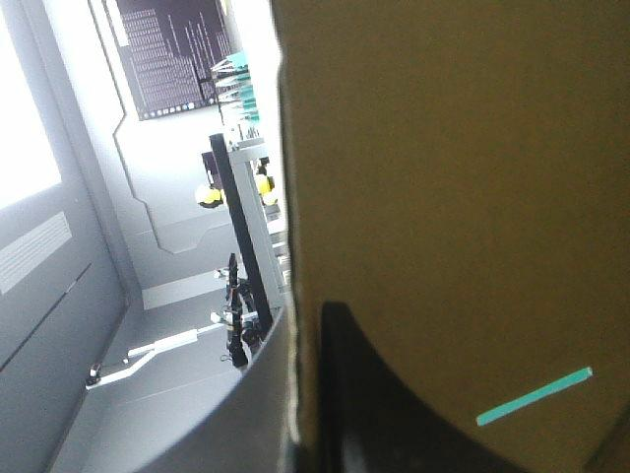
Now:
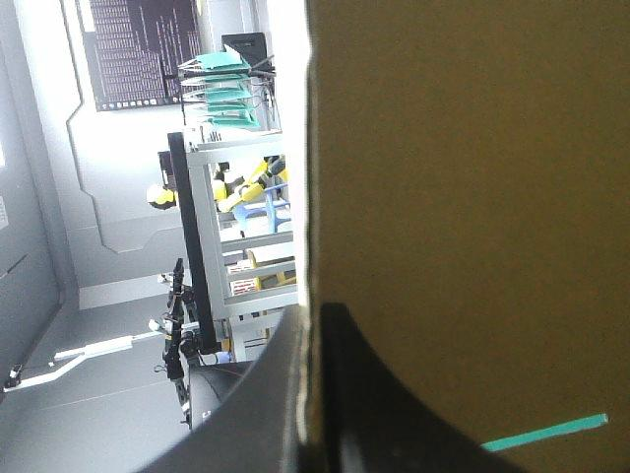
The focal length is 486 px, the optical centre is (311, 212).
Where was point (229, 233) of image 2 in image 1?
[277, 224]
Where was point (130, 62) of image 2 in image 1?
[165, 70]
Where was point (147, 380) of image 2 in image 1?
[214, 370]
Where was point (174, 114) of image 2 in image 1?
[212, 116]
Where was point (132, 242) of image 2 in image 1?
[186, 243]
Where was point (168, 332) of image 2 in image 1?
[230, 323]
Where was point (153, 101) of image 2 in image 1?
[190, 106]
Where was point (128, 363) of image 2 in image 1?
[195, 356]
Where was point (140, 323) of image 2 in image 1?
[203, 317]
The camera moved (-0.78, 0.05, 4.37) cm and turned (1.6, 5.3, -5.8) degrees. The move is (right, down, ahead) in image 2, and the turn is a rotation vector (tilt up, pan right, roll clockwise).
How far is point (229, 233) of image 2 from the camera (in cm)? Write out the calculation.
In image 1: (277, 224)
Lens distortion: small
Corrected for the turn = (277, 224) rotated by (-1.6, -5.3, 5.8) degrees = (230, 232)
Disparity in x = 230 − 229 = 1 px, too small to triangulate
Depth ≈ 449.4 cm
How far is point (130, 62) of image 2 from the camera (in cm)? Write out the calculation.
In image 1: (165, 70)
Lens distortion: small
Corrected for the turn = (165, 70) rotated by (-1.6, -5.3, 5.8) degrees = (131, 64)
Disparity in y = 64 − 62 = 2 px, too small to triangulate
Depth ≈ 481.2 cm
